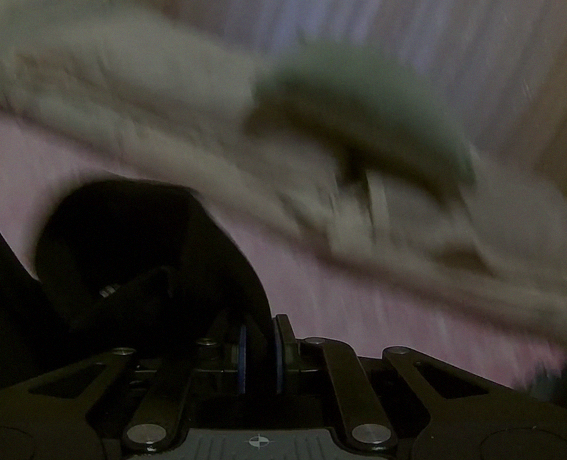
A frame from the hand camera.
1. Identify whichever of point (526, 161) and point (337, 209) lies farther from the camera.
Point (526, 161).
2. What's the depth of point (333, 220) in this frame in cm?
Around 57.9 cm.
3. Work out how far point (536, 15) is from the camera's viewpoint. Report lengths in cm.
Around 112.2 cm.
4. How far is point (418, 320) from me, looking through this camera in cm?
Around 60.5 cm.
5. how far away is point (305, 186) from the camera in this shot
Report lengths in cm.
Around 58.2 cm.
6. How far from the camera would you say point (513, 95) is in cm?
Around 133.0 cm.
